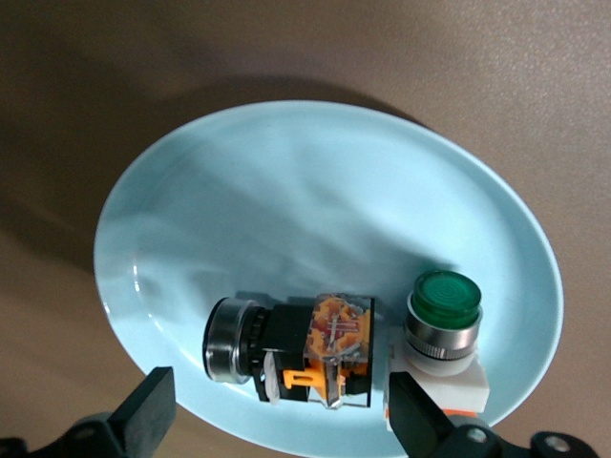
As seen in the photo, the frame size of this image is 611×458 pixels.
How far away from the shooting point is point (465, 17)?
0.101 meters

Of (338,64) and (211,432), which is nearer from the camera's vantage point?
(338,64)

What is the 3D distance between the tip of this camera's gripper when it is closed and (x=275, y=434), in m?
0.060

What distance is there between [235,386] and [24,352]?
136 mm

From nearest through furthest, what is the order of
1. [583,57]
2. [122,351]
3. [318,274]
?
1. [583,57]
2. [318,274]
3. [122,351]

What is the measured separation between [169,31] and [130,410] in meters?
0.120

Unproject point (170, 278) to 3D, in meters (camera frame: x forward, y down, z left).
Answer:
(0.165, 0.020, 0.062)

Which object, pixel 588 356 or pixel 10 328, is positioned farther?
pixel 10 328

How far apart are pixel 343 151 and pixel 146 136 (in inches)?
2.88

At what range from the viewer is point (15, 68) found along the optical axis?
0.427ft

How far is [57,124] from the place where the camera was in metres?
0.139

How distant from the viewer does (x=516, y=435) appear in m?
0.189

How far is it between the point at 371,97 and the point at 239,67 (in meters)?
0.043

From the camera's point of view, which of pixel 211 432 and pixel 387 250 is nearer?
pixel 387 250

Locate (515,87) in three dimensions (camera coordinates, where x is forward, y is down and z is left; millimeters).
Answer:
(108, -43, -61)

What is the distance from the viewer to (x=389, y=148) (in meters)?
0.118

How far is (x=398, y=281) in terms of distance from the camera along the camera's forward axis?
14.8 centimetres

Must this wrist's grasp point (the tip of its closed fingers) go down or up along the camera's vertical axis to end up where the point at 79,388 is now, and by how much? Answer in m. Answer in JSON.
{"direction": "down", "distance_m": 0.038}

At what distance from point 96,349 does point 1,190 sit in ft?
0.327

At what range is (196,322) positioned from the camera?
0.582 ft

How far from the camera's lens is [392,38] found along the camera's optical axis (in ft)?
0.349

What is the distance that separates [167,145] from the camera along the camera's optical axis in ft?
0.387

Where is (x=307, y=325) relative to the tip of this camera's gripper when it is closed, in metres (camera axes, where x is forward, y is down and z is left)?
(-0.021, -0.026, -0.010)

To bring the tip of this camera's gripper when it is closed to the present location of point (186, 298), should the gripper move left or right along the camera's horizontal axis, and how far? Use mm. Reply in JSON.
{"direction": "left", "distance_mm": 46}

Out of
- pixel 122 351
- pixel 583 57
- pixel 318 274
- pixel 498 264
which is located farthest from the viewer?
pixel 122 351

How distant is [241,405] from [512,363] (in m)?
0.136

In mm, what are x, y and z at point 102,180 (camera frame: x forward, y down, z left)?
(149, -21, 84)
